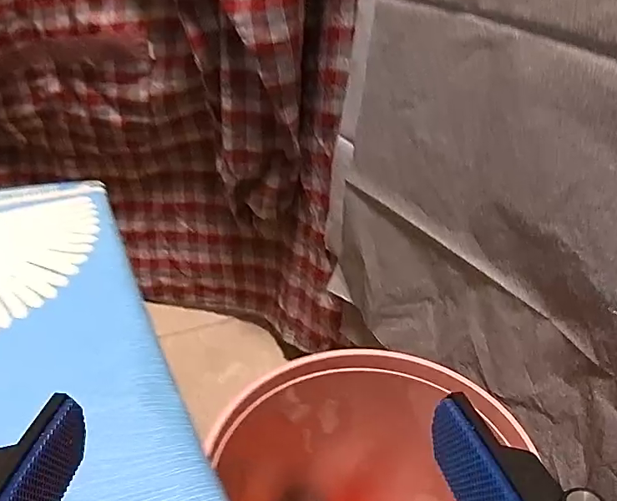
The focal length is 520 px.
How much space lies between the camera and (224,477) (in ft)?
1.149

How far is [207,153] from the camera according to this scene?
67.5cm

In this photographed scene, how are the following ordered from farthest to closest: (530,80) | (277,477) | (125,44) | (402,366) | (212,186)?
(212,186) > (125,44) > (277,477) > (402,366) > (530,80)

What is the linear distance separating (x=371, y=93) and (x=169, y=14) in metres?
0.269

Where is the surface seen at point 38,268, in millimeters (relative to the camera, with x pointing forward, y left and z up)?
(369, 213, -14)

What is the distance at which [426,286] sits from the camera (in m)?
0.457

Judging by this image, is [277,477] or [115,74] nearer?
[277,477]

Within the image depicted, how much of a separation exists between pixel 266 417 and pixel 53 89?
520 millimetres

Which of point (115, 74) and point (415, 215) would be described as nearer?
point (415, 215)

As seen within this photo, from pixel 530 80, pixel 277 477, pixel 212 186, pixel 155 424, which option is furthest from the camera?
pixel 212 186

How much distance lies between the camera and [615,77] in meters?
0.260

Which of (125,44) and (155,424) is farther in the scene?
(125,44)

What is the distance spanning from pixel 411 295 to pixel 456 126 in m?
0.165

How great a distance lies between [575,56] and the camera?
282 millimetres

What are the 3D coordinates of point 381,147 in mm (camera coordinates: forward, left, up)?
(476, -69, 97)

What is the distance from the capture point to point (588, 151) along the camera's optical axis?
0.291m

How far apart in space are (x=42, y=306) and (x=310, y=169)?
13.79 inches

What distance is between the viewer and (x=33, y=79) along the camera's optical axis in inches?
23.65

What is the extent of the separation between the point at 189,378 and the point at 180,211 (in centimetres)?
24.2

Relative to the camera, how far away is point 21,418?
0.834ft

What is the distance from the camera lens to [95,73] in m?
0.589

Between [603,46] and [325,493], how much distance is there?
46.4cm

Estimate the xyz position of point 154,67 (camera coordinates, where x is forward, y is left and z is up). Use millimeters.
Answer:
(579, 185, 225)
